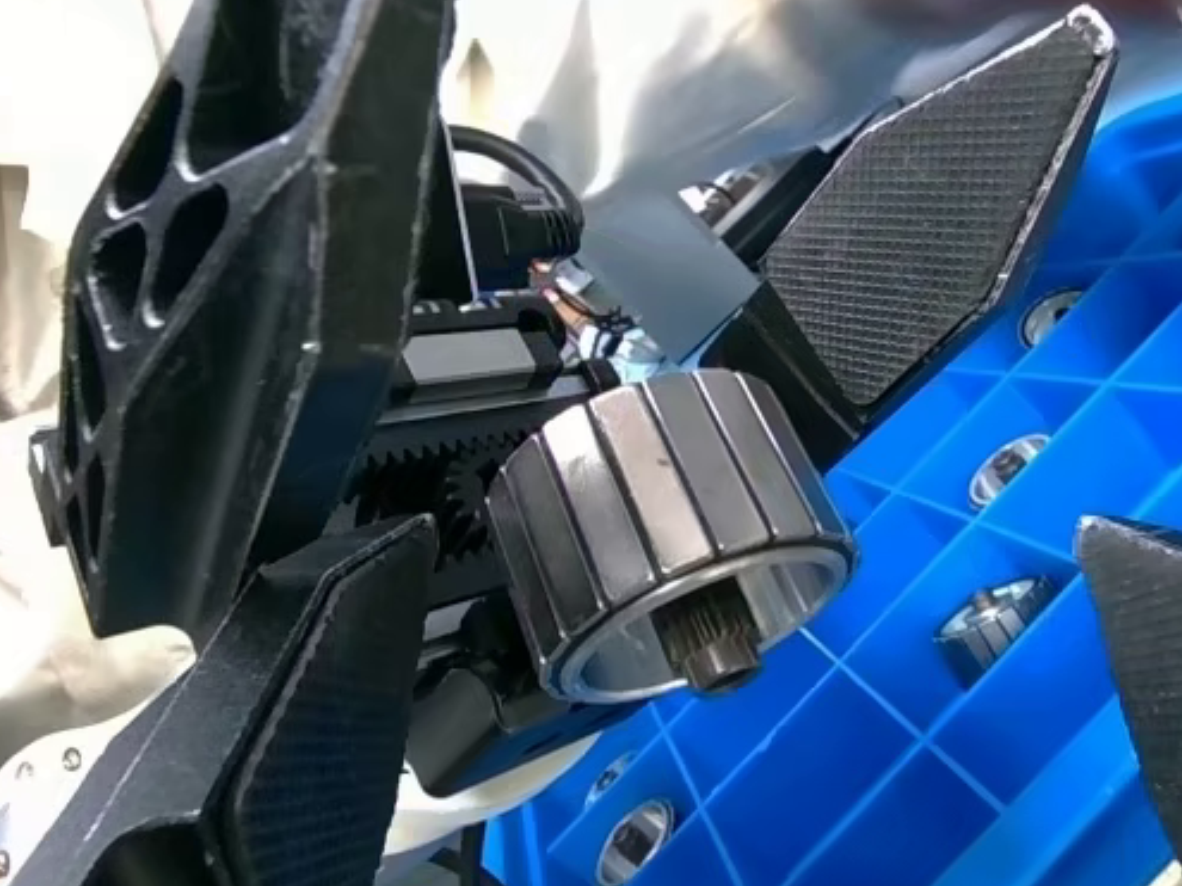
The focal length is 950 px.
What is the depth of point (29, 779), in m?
0.236
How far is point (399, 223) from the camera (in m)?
0.069
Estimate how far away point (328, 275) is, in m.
0.068
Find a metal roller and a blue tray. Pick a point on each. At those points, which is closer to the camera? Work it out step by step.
Metal roller: at (669, 528), depth ≈ 9.1 cm
Blue tray: at (865, 834), depth ≈ 21.8 cm
Comparison: 9.1 < 21.8
Closer to the camera: metal roller
